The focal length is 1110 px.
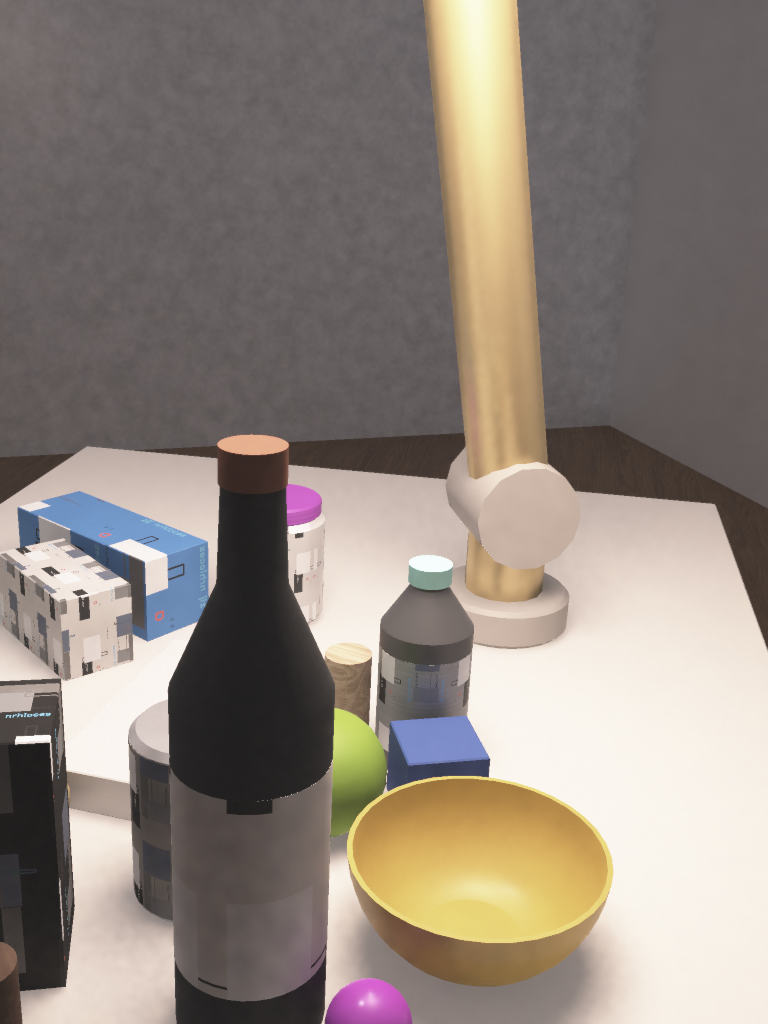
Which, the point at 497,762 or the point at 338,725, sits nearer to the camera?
the point at 338,725

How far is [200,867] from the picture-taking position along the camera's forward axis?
0.50 meters

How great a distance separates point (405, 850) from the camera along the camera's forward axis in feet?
2.16

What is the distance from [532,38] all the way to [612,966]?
4.12 m

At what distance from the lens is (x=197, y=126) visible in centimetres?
389.6

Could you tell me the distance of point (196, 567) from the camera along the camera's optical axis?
976 millimetres

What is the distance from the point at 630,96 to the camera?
4383 millimetres

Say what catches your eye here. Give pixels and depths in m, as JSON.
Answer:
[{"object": "bottle", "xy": [423, 650], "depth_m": 0.742}]

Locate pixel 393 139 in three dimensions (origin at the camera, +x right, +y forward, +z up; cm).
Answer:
(3.5, 413.5, 138.2)

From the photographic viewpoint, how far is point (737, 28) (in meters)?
3.86

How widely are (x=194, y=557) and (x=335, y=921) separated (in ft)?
1.35

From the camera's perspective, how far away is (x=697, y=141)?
4.12 meters

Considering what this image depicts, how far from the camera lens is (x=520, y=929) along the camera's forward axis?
631 millimetres

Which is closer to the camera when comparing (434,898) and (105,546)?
(434,898)

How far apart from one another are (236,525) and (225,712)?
8.0 centimetres

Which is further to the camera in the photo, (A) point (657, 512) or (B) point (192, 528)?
(A) point (657, 512)

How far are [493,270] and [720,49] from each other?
358.2cm

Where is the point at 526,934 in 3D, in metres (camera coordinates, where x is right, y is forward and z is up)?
(0.080, 0.626, -0.237)
